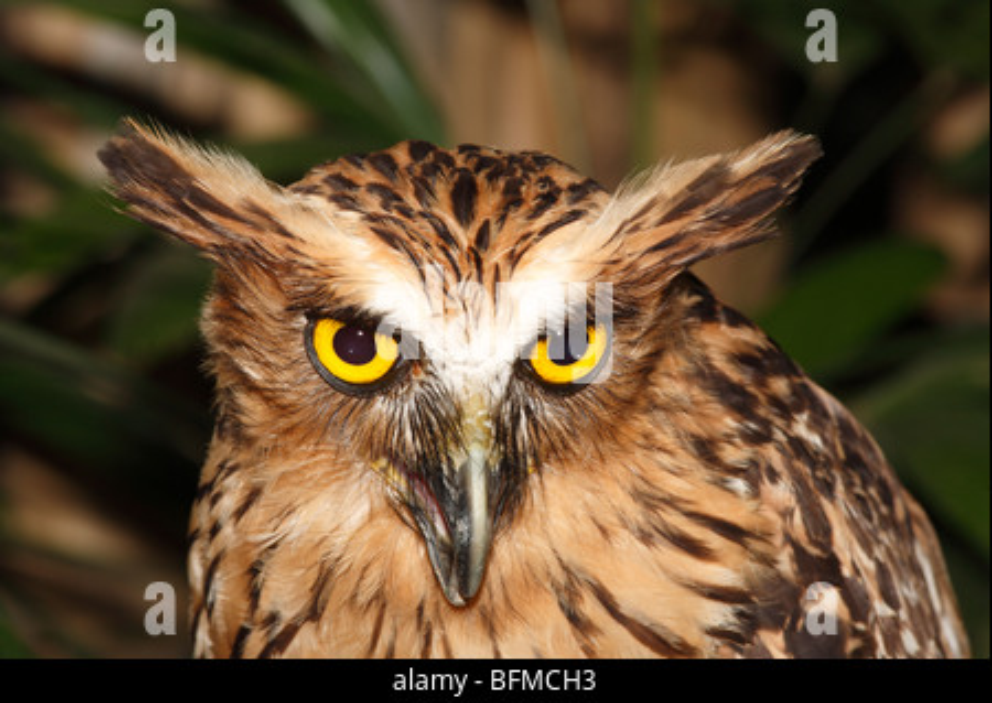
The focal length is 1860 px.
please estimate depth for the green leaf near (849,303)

about 67.5 centimeters

